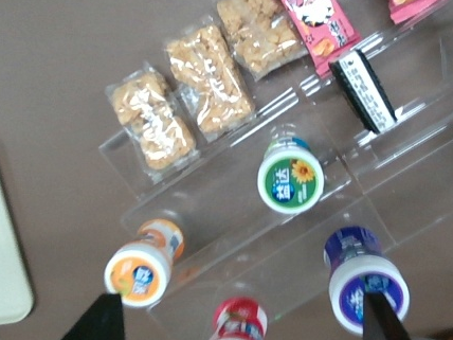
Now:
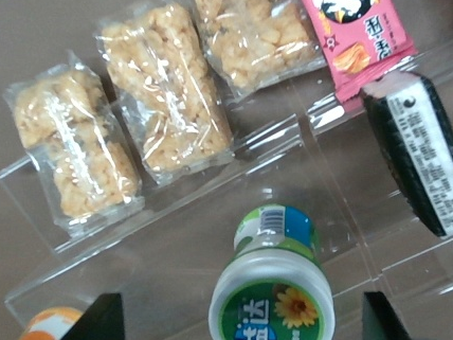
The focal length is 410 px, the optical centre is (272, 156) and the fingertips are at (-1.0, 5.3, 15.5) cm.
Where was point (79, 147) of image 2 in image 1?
[158, 120]
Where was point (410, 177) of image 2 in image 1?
[356, 102]
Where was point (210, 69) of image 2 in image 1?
[236, 63]
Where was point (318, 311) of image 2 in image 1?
[314, 172]
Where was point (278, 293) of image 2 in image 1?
[292, 164]
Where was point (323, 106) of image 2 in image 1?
[309, 80]
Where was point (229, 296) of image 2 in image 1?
[267, 168]
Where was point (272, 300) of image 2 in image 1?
[290, 168]
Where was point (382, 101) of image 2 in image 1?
[336, 63]
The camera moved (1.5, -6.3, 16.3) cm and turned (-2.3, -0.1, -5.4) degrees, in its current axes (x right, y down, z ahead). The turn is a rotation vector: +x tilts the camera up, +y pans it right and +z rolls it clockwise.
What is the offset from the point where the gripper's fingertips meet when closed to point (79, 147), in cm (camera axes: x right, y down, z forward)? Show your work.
Match in image 1: (158, 120)
Lens distortion: small
Corrected for the turn = (158, 120) rotated by (2.3, 0.1, 5.4) degrees = (163, 93)
Disparity in x = 163 - 79 = 84 px
Pixels from centre = 163 - 272 = -109 px
Depth = (focal length * move right - pixels from centre * move ahead) / disparity = (410 * 1.5 - (-109) * 16.3) / 84 = (615 - (-1776.7)) / 84 = 2391.7 / 84 = 28.5 cm
Right of the camera = (x - centre x) * depth / focal length = (79 - 272) * 28.5 / 410 = -13.4 cm
Down from the camera = (y - centre y) * depth / focal length = (147 - 156) * 28.5 / 410 = -0.6 cm
Offset = (right, down, depth) - fingertips = (-13.4, -0.6, 28.5) - (-1.0, 5.3, 15.5) = (-12.4, -5.9, 13.0) cm
Between the fingers? no
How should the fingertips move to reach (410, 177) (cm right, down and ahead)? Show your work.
Match in image 1: (356, 102)
Lens distortion: small
Corrected for the turn = (356, 102) rotated by (2.3, 0.1, 5.4) degrees = (363, 93)
Disparity in y = 93 - 177 = -84 px
Pixels from centre = 93 - 156 = -63 px
Depth = (focal length * move down - pixels from centre * move ahead) / disparity = (410 * (-6.3) - (-63) * 16.3) / (-84) = (-2583 - (-1026.9)) / (-84) = -1556.1 / (-84) = 18.5 cm
Right of the camera = (x - centre x) * depth / focal length = (410 - 272) * 18.5 / 410 = 6.2 cm
Down from the camera = (y - centre y) * depth / focal length = (177 - 156) * 18.5 / 410 = 0.9 cm
Offset = (right, down, depth) - fingertips = (6.2, 0.9, 18.5) - (-1.0, 5.3, 15.5) = (7.2, -4.4, 3.0) cm
Between the fingers? no
